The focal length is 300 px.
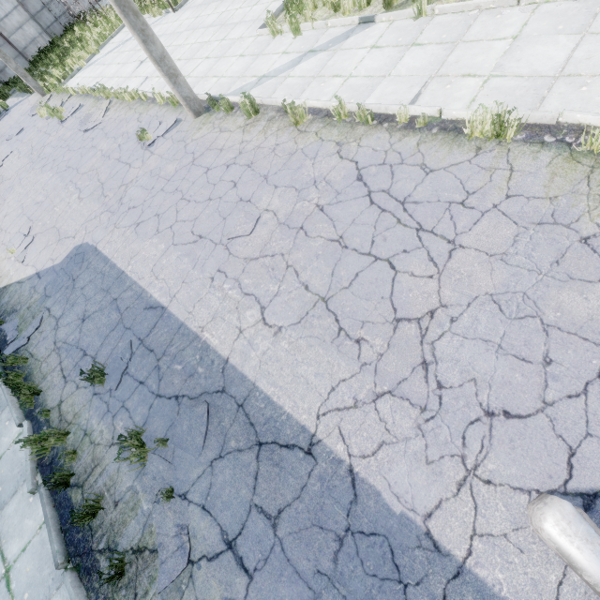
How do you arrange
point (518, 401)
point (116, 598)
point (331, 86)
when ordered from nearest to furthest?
point (518, 401) → point (116, 598) → point (331, 86)

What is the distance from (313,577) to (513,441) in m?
2.47

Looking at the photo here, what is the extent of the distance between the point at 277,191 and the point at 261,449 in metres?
4.66

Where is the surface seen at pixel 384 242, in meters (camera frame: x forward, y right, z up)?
(4.57, 1.29, 0.88)

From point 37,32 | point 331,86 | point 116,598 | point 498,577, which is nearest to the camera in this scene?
point 498,577

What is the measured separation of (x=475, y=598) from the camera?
2.61 m

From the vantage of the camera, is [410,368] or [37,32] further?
[37,32]

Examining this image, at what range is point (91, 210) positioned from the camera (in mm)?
8914

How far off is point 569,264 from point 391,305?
2.04 m

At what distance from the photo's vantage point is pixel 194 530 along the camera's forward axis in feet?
12.3

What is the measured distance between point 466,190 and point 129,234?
7.36 meters

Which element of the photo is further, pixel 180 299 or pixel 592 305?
pixel 180 299

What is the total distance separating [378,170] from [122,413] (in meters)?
6.05

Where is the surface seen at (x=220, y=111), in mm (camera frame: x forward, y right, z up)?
(8578, -2265, 5402)

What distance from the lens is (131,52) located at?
1519 centimetres

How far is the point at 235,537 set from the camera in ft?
11.6

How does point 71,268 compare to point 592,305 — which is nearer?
point 592,305

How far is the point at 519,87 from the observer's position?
4895mm

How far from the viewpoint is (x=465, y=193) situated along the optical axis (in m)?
4.41

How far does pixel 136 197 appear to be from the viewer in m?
8.21

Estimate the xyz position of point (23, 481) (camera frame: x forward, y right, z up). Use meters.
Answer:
(5.20, -4.78, -3.14)

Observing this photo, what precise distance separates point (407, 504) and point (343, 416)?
1065 mm

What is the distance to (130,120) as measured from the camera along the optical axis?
1099 centimetres
